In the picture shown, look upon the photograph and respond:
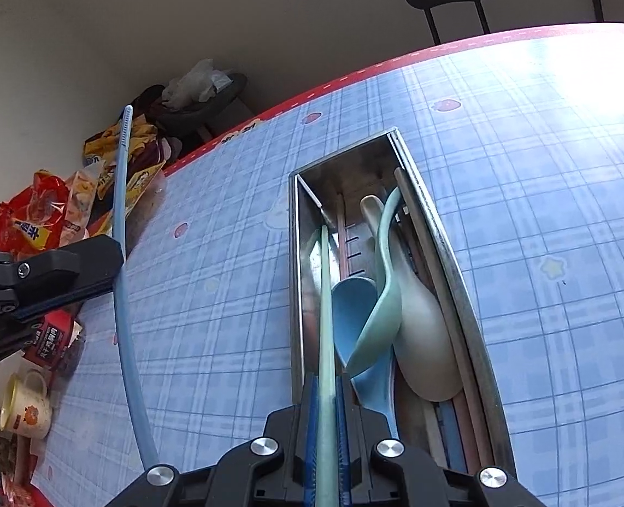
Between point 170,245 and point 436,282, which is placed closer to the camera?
point 436,282

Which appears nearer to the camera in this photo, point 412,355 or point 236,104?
point 412,355

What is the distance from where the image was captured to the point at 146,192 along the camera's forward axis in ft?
1.626

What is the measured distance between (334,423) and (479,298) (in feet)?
0.406

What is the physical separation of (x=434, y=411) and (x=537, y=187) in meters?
0.169

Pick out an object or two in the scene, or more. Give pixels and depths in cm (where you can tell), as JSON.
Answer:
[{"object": "blue spoon", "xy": [354, 310], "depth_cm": 19.3}, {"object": "jar", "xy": [51, 342], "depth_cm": 37.0}, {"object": "pale green chopstick", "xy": [325, 315]}, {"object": "steel utensil tray", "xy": [458, 282], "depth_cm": 14.7}, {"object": "white spoon", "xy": [423, 337], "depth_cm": 15.7}, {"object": "green spoon", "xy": [389, 289], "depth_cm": 16.0}]

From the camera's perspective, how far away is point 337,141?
0.350m

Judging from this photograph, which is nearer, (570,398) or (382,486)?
(382,486)

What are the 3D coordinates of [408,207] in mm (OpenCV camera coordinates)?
(62, -31, 212)

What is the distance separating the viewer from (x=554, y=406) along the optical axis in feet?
0.397

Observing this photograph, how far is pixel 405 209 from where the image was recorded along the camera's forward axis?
21.8 centimetres

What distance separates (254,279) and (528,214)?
0.221 meters

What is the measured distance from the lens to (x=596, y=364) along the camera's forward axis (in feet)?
0.391

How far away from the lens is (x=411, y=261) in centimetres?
20.1

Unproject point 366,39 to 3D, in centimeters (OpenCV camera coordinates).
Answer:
(17.6, -74.3, 97.4)

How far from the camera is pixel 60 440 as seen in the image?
330mm

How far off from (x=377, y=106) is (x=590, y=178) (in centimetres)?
24.6

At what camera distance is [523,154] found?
0.218 meters
